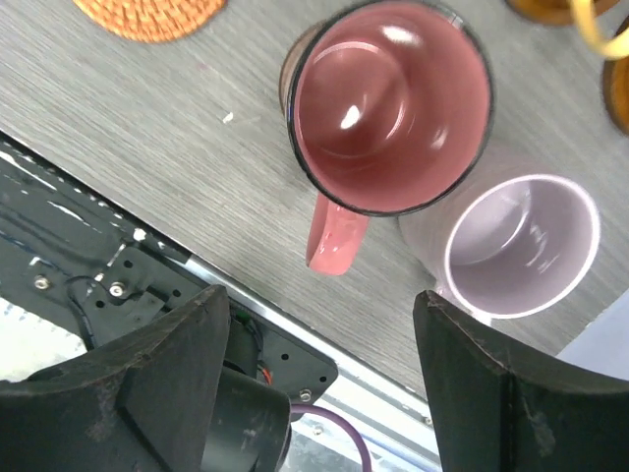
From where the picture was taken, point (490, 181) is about 22.4 cm away.
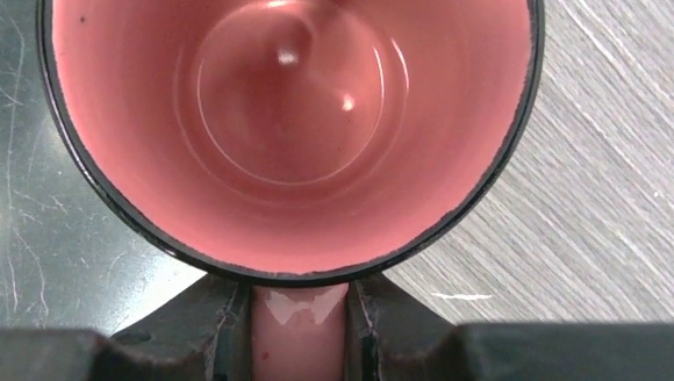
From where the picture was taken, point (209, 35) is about 12.5 cm away.
